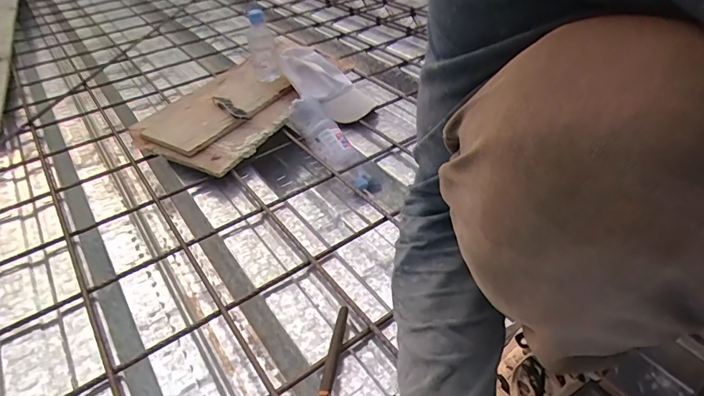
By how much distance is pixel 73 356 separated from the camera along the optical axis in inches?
22.38

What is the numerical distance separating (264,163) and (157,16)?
152.7cm

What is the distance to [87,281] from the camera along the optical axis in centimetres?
66.1

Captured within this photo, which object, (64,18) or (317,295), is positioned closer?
(317,295)

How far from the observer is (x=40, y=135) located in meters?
1.081

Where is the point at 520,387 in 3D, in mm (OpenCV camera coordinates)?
(177, 198, 449)

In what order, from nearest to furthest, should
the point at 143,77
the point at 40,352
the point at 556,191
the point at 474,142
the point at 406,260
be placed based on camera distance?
the point at 556,191 → the point at 474,142 → the point at 406,260 → the point at 40,352 → the point at 143,77

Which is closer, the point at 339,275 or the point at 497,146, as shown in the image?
the point at 497,146

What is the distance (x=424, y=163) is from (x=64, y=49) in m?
1.938

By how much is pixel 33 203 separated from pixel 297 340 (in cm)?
63.2

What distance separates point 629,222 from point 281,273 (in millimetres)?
561

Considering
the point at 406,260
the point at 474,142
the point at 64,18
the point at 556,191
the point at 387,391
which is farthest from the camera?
the point at 64,18

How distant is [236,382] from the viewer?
0.578m

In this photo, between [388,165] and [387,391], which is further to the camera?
[388,165]

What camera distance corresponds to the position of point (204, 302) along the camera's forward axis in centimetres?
69.3

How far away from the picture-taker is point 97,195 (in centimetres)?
94.7

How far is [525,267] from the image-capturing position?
0.167m

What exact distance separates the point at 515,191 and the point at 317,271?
0.517 metres

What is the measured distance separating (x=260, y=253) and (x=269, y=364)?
175 mm

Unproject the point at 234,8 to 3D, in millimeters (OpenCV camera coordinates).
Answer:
(-538, -867, 1970)

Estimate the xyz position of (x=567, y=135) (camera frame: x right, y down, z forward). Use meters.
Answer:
(0.072, -0.021, 0.143)

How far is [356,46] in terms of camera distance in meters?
1.344

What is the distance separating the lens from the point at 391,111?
43.56 inches
